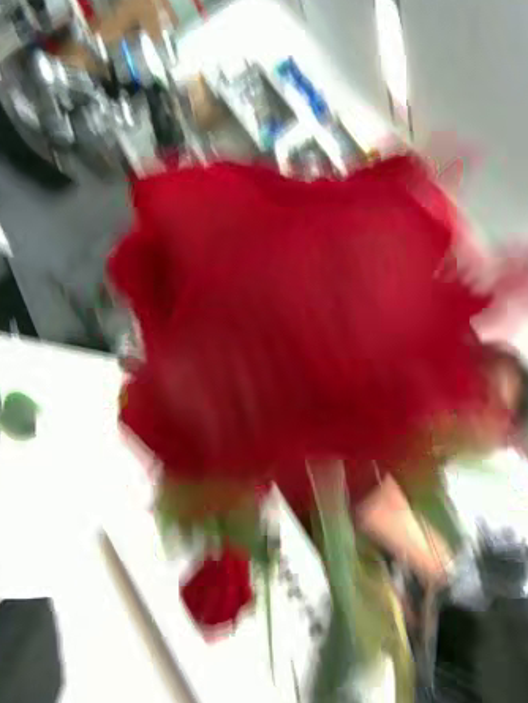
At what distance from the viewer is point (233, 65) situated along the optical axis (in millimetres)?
6361

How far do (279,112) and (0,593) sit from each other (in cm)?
640.9

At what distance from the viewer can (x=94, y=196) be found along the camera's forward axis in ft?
15.731

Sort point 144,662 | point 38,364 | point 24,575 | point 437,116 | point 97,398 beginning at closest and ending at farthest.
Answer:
point 24,575
point 144,662
point 38,364
point 97,398
point 437,116

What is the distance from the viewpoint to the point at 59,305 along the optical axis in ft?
8.197

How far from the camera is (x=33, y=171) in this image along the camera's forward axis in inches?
142.56

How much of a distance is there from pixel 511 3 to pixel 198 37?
402.4cm

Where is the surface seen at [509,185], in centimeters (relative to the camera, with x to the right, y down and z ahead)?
(199.4, -134.8, 489.9)

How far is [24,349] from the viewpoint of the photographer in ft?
2.381

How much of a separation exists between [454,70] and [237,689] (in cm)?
469.5

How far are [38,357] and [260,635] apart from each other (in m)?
0.437

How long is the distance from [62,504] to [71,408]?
0.163 m

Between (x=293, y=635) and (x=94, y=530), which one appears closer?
(x=94, y=530)

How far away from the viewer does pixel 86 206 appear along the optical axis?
441.0 centimetres

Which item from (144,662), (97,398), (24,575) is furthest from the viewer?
(97,398)

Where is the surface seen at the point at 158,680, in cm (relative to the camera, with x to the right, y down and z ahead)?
(-9.4, 29.5, 57.7)

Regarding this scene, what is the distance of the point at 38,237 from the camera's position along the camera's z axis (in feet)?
10.618

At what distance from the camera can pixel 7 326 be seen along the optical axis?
88.26 inches

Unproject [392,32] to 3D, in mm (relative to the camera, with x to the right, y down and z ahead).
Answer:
(1041, -2587, 4812)

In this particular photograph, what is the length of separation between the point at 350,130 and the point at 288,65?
0.984 m

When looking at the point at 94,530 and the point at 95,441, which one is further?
the point at 95,441

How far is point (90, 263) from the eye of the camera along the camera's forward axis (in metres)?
3.731
